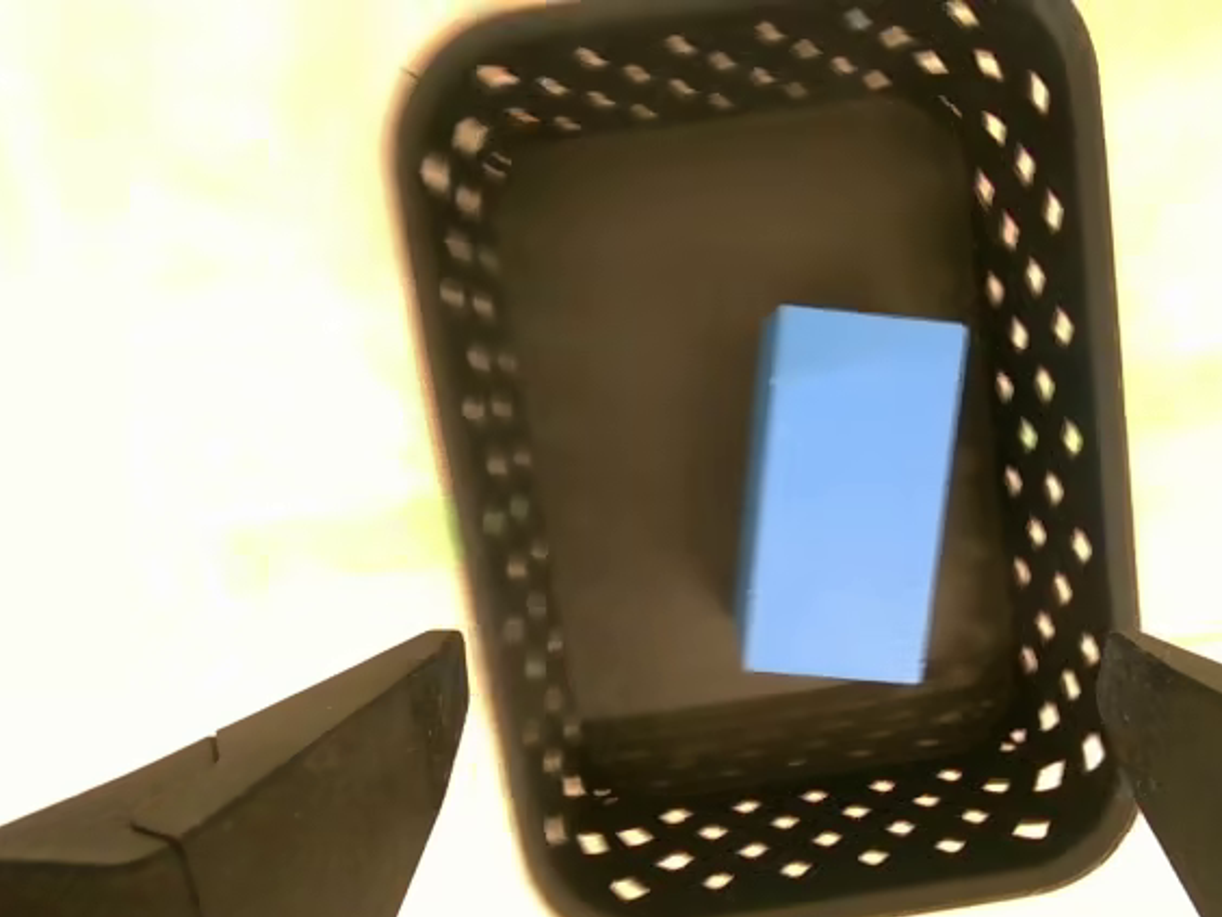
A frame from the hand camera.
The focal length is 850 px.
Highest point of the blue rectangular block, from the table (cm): 4.6
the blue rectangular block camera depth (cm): 18.2
